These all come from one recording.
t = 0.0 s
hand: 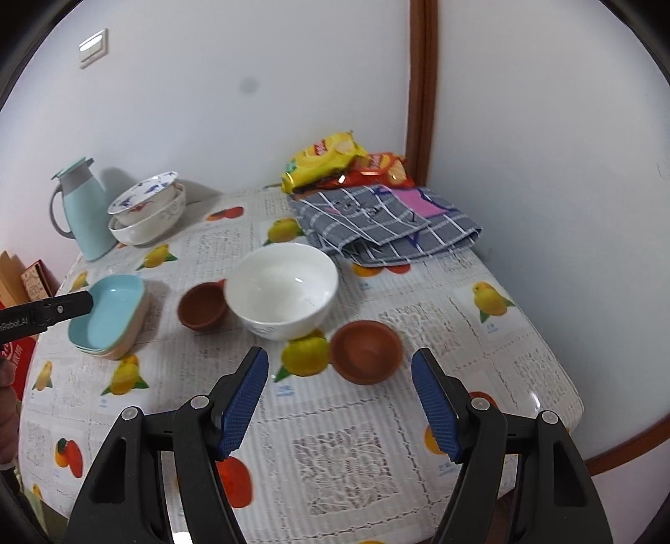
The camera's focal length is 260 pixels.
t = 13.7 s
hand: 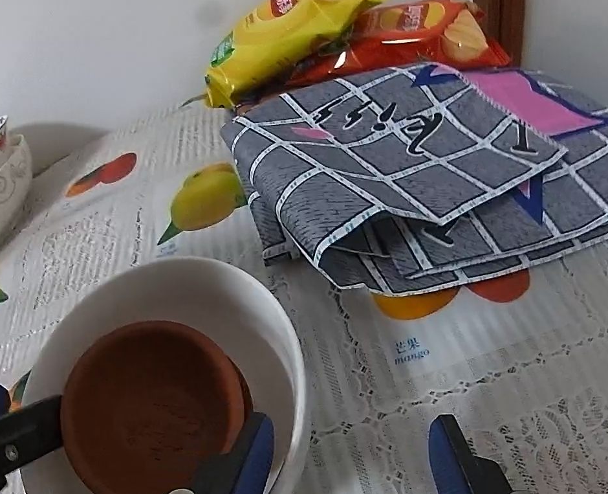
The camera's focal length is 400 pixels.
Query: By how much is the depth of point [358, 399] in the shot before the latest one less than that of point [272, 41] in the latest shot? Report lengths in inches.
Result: 3.4 inches
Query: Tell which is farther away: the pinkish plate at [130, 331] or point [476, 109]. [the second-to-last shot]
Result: point [476, 109]
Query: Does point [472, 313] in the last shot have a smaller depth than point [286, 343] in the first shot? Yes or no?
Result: yes
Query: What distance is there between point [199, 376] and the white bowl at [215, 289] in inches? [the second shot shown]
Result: 1.4 inches
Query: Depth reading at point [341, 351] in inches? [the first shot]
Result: 9.8 inches
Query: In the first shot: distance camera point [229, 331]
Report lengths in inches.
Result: 11.3 inches
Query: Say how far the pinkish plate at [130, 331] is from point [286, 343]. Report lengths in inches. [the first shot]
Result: 8.3 inches
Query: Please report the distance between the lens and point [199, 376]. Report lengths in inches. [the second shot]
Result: 5.4 inches
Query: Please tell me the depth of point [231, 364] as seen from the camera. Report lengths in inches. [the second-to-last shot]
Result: 10.1 inches
